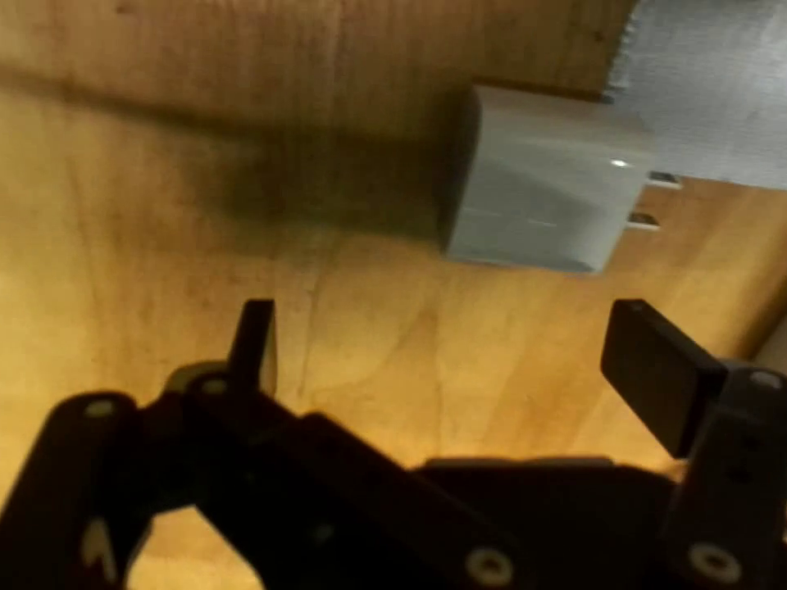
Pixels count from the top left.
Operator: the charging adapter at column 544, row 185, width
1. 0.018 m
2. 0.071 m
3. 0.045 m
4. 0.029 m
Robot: 3.
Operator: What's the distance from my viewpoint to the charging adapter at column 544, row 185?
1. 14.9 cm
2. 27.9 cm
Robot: 1.
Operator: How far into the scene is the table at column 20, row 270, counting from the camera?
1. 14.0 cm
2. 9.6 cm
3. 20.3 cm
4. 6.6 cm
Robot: 3.
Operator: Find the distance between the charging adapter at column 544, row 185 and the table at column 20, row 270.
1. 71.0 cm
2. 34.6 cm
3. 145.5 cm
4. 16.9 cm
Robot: 4.
